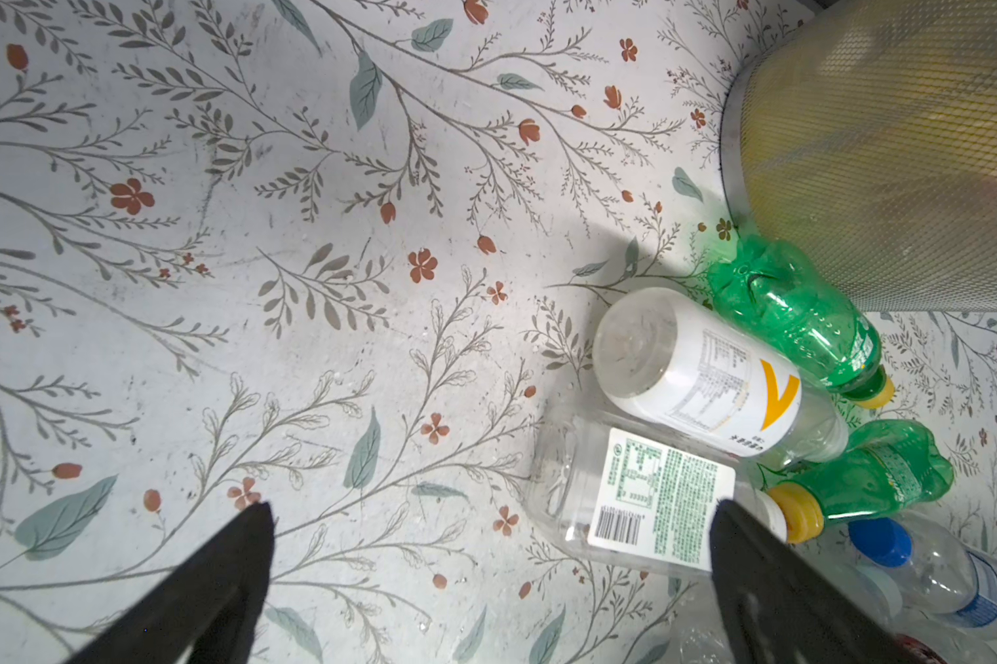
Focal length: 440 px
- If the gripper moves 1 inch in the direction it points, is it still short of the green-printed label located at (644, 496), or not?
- yep
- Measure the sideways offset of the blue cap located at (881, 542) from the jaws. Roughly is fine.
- right by 11 inches
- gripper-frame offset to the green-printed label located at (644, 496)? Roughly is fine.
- right by 3 inches, down by 4 inches, forward by 4 inches
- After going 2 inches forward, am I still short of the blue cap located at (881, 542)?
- yep
